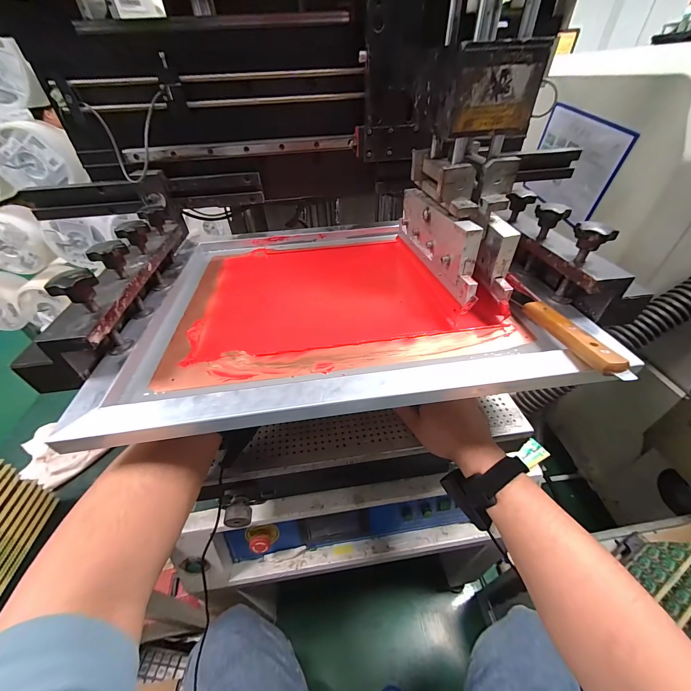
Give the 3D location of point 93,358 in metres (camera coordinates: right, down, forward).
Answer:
(-0.253, 0.013, 0.298)

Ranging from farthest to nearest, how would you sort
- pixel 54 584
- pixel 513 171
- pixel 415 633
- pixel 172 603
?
pixel 415 633 > pixel 172 603 > pixel 513 171 > pixel 54 584

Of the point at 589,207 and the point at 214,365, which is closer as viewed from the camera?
the point at 214,365

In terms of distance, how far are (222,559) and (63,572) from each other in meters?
0.416

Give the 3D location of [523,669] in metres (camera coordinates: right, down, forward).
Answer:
(0.282, 0.511, 0.467)

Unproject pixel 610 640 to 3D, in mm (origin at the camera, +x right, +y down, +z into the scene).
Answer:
(214, 238, 239)

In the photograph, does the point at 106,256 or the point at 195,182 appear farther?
the point at 195,182

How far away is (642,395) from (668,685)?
95.0 centimetres

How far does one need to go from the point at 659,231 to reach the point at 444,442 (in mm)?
701

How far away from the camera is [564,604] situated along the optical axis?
10.49 inches

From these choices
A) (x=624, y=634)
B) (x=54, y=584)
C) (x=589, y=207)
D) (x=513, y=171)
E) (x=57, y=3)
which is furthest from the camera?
(x=589, y=207)

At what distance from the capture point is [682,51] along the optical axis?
1.865 feet

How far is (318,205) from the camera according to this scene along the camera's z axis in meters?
0.671

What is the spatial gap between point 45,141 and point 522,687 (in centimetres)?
151.8

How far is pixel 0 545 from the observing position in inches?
17.64

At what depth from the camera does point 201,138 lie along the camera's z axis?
1.636 feet

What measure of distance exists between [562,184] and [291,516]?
108.4 cm

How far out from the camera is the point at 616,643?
0.236 m

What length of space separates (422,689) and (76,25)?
1.641m

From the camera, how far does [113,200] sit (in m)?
0.533

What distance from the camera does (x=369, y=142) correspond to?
19.89 inches

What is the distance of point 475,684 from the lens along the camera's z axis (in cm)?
48.6
